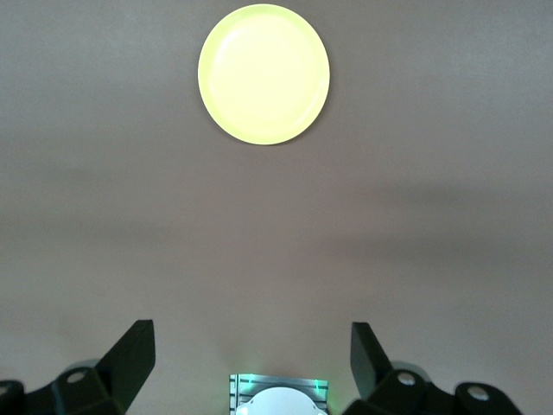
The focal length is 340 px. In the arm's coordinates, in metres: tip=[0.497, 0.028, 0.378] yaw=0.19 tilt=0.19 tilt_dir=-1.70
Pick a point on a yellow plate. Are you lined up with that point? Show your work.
Yellow plate: at (263, 71)
Going straight down, the gripper lands at: (283, 177)
Error right in the image: about -0.025 m
Error up in the image: about 0.156 m
Image right, in the arm's axes = (cos(yaw), sin(yaw)) = (cos(0.19), sin(0.19)) = (0.982, 0.189)
Image up, in the arm's axes = (-sin(yaw), cos(yaw)) = (-0.189, 0.982)
Move = error right * image right + error up * image up = -0.025 * (0.982, 0.189) + 0.156 * (-0.189, 0.982) = (-0.054, 0.148) m
Target = tip + move = (0.497, 0.028) + (-0.054, 0.148) = (0.443, 0.176) m
Length of the move = sqrt((-0.054)^2 + 0.148^2) = 0.158 m
Lined up (within 0.02 m)? 0.158 >= 0.02, so no
